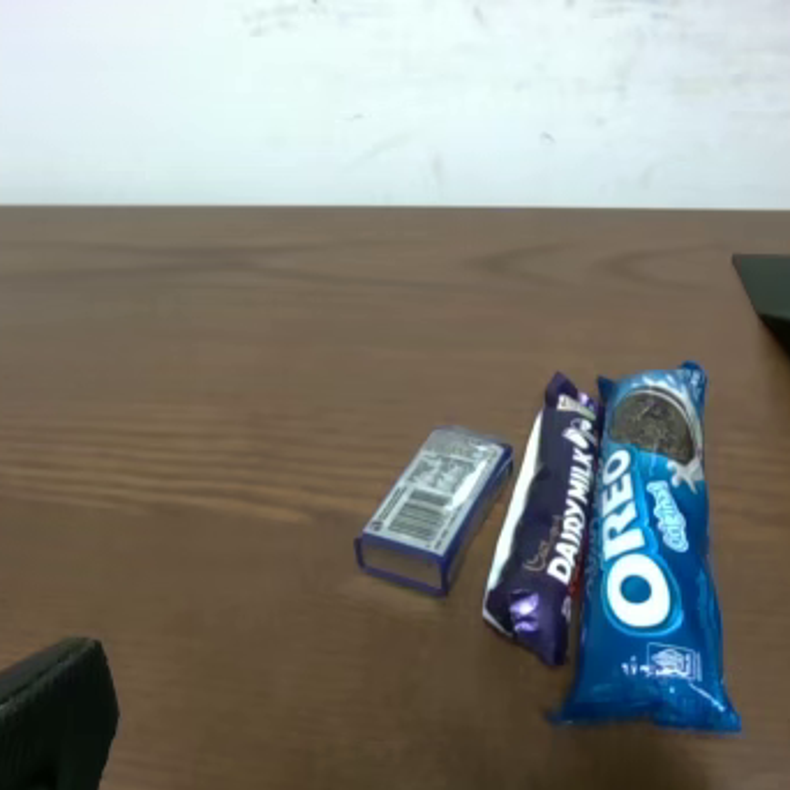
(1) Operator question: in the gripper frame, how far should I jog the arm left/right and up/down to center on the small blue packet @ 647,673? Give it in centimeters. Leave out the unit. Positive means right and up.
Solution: [6.2, -10.1]
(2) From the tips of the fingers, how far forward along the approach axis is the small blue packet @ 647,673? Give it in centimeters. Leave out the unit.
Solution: 10.3
